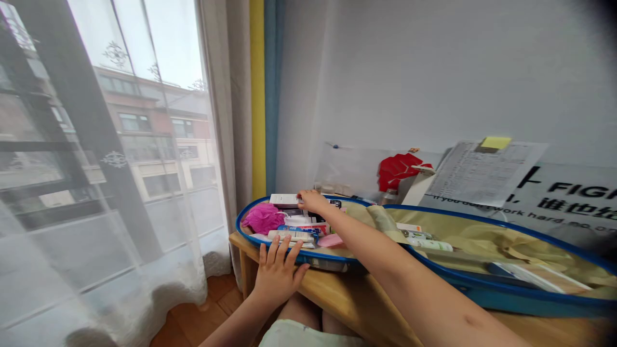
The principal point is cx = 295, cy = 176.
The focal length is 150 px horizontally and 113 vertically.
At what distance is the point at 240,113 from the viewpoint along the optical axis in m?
0.595

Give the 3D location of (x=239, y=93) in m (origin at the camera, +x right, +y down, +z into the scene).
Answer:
(-0.209, -0.413, 0.573)

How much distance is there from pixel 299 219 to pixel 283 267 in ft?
0.634

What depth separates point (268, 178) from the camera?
0.827m

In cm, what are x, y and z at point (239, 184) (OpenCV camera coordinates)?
(-26.8, 5.1, 73.6)

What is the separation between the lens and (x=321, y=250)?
35.9 centimetres

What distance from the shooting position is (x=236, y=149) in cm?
66.2

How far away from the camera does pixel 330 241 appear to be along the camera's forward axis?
1.300ft

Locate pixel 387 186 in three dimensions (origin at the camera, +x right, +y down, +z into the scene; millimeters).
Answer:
(457, 67, 753)

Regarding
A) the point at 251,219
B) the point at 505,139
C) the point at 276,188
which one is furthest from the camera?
the point at 276,188

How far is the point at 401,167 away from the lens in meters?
0.706

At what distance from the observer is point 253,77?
0.559 metres

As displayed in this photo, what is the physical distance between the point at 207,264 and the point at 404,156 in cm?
141.9

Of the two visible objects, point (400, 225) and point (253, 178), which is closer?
point (400, 225)

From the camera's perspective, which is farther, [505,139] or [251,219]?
[505,139]

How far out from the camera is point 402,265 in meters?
0.206

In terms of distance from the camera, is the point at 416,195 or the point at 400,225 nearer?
the point at 400,225

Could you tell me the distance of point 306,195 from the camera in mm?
469

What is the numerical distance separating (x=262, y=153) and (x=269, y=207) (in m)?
0.379

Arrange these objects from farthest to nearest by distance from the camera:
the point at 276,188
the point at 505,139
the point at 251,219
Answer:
the point at 276,188
the point at 505,139
the point at 251,219

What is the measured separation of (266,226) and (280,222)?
0.142 feet

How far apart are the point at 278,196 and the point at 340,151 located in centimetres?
60.5

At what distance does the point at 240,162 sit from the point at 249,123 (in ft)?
0.736
